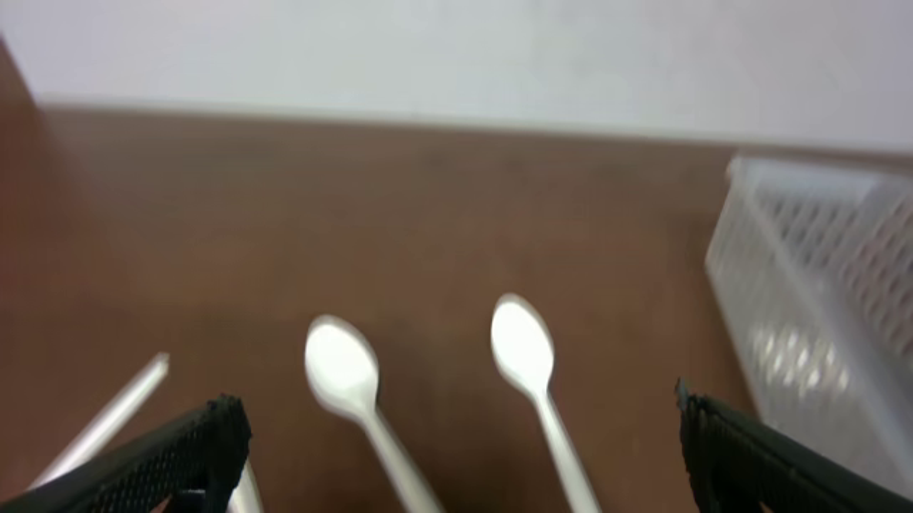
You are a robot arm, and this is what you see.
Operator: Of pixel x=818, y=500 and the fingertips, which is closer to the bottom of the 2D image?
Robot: pixel x=818, y=500
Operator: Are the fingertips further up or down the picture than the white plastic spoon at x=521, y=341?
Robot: down
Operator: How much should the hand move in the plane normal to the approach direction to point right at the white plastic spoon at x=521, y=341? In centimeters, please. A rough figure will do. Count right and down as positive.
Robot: [+4, +11]
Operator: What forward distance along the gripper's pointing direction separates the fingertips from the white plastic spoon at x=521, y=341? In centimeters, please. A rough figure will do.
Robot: 18
